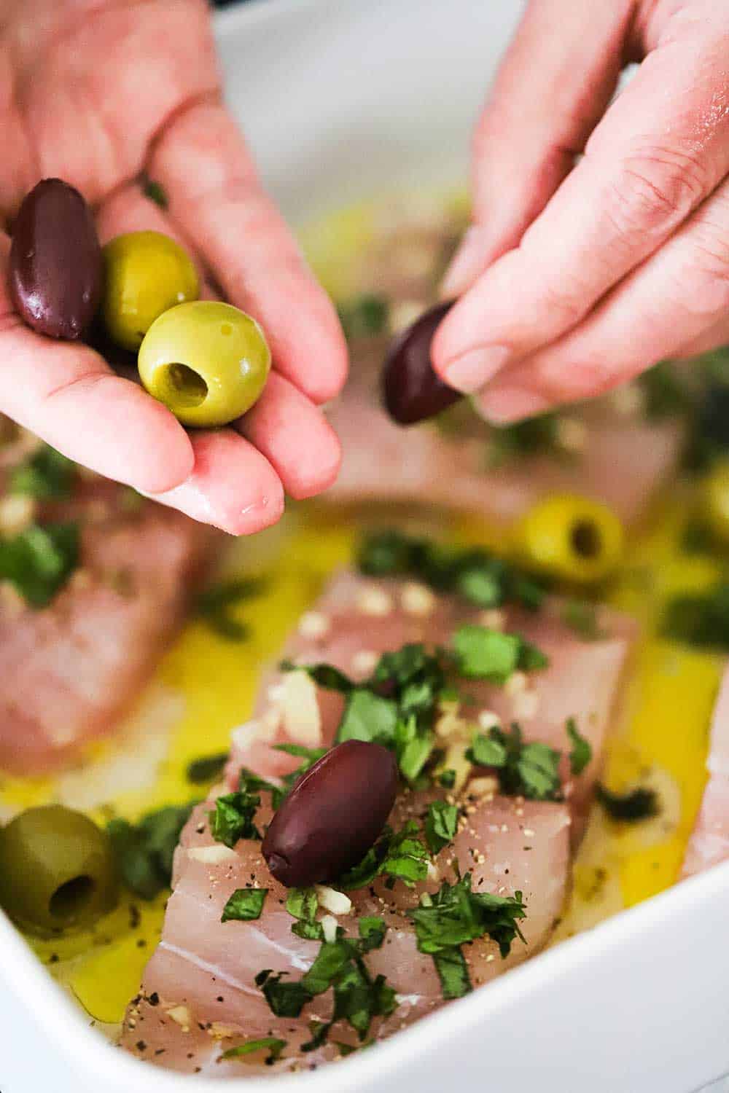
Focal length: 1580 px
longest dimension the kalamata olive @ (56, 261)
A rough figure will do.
approximately 3 centimeters
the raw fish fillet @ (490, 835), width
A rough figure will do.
approximately 6 centimeters
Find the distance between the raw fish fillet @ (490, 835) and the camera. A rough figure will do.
approximately 28 centimeters
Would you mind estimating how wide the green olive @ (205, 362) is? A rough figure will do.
approximately 2 centimeters
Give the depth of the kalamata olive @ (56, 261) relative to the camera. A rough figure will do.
approximately 27 centimeters
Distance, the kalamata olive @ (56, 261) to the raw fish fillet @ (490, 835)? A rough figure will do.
approximately 12 centimeters
